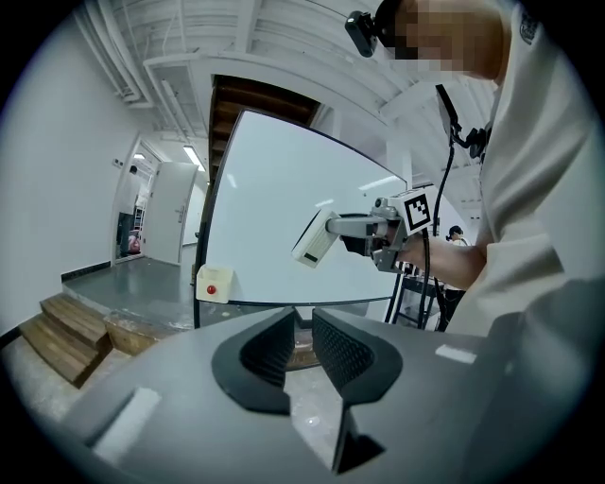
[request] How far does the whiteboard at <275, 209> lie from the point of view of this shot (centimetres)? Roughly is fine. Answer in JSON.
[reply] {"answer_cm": 60}
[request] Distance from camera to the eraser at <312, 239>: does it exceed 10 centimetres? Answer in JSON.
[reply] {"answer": true}
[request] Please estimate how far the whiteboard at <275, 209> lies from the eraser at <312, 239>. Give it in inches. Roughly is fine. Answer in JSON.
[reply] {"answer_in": 15}
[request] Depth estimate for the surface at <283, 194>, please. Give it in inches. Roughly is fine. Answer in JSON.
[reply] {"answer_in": 24}
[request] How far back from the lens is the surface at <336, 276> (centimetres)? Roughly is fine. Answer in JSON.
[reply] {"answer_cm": 73}
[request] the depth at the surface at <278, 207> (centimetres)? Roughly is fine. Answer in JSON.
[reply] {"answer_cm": 60}
